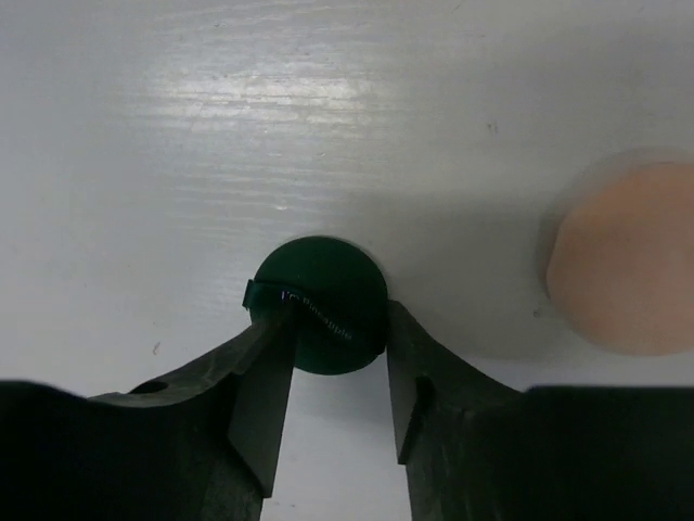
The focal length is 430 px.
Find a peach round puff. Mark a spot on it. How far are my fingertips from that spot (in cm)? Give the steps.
Where the fingertips would meet: pixel (339, 312), depth ~ 14.9 cm
Peach round puff: pixel (627, 261), depth ~ 13.1 cm
Forward = object depth - fingertip depth = 13.1 - 14.9 = -1.8 cm
Right of the fingertips ~ 9.0 cm
Down from the fingertips ~ -1.8 cm
Straight-line distance = sqrt(forward**2 + right**2 + down**2) = sqrt((-1.8)**2 + 9.0**2 + (-1.8)**2) = 9.4 cm
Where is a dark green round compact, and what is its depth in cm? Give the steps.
Pixel: (320, 299)
Edges: (275, 250), (376, 358)
Size in pixels = sqrt((376 - 275)**2 + (358 - 250)**2) = 148 px
Real size ~ 5.2 cm
Depth = focal length * real size / size in pixels = 430 * 5.2 / 148 = 15.1 cm
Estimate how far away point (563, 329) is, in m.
0.143
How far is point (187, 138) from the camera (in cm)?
14.4
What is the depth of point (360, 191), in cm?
14.0
